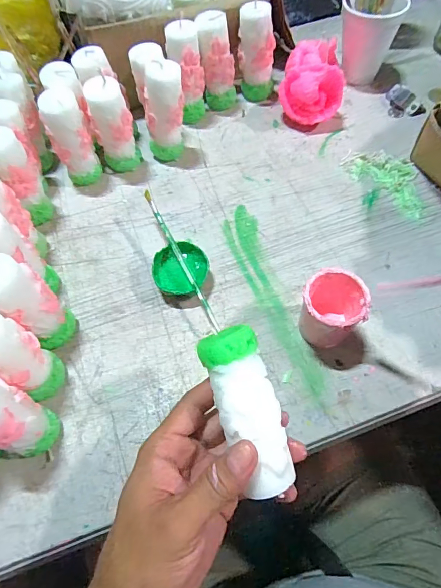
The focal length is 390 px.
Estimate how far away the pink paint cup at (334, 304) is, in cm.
33.4
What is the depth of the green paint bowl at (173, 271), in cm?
38.4
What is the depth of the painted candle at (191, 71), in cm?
47.6
